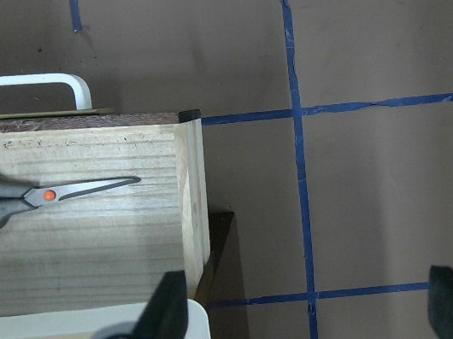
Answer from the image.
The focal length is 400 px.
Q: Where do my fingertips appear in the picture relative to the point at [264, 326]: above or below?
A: above
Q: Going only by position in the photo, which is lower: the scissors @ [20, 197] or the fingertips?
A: the fingertips
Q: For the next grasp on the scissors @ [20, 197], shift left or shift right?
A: left
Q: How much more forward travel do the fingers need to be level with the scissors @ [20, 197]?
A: 19.8 centimetres
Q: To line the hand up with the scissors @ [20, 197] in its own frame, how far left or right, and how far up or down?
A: left by 24.5 centimetres, then down by 2.2 centimetres
